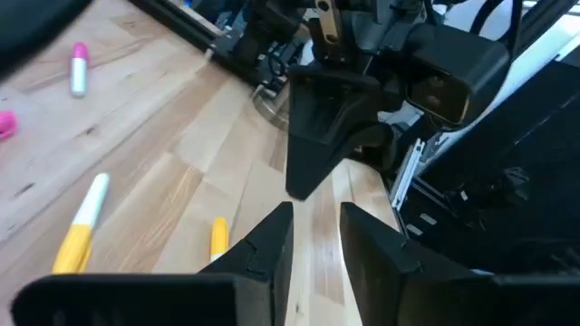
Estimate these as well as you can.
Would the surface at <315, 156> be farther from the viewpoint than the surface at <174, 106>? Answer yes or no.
No.
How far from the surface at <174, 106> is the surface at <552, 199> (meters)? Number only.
2.303
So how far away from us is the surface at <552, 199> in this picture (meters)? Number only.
1.805
